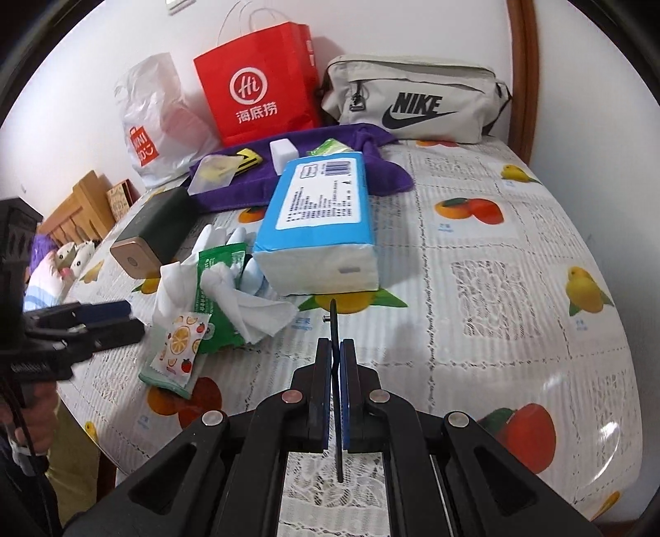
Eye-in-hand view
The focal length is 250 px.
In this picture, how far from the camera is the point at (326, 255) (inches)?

7.0 in.

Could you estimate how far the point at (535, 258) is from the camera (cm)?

Depth: 19.7 cm.

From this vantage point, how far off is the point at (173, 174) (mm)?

The point at (173, 174) sits about 481 mm away.

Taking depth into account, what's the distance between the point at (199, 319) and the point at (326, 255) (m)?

They're about 0.117 m apart.

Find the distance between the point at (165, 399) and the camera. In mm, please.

Looks like 163 mm.

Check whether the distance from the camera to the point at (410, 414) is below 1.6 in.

nope

